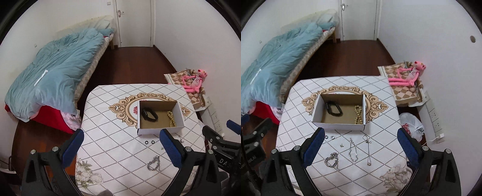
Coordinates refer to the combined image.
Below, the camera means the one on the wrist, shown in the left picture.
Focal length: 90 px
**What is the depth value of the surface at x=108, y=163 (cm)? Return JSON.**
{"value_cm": 28.6}

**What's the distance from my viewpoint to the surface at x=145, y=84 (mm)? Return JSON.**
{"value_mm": 523}

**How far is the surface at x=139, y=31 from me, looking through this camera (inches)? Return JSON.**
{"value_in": 68.8}

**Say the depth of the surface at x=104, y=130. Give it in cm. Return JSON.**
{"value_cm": 37.3}

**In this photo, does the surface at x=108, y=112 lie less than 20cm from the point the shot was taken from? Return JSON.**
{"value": false}

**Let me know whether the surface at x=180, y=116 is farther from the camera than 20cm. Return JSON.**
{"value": true}

